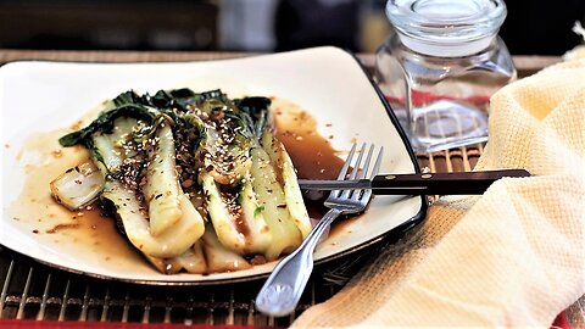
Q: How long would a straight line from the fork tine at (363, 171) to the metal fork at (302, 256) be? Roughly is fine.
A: 15 cm
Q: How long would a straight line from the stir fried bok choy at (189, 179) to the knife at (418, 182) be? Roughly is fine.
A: 16 cm
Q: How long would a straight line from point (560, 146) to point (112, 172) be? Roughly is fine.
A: 32 cm
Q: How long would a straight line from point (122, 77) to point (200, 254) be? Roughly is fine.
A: 29 cm
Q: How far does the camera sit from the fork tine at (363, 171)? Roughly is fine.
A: 97 cm
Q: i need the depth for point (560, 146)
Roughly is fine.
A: 94 cm
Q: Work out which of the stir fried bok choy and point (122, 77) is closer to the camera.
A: the stir fried bok choy
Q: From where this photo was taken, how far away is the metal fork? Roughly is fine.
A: 84 cm
